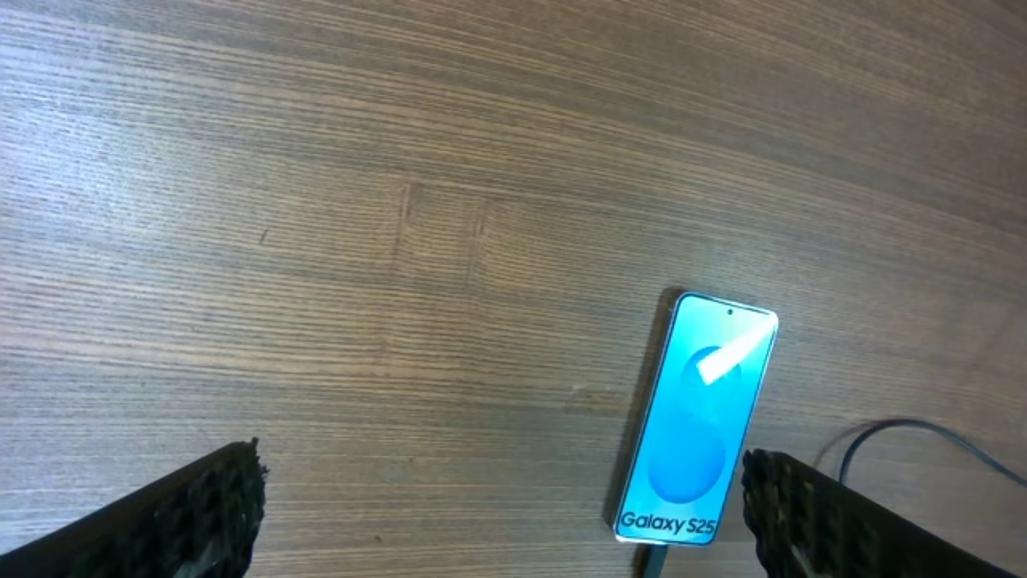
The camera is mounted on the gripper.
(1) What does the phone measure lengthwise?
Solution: 14.6 centimeters.
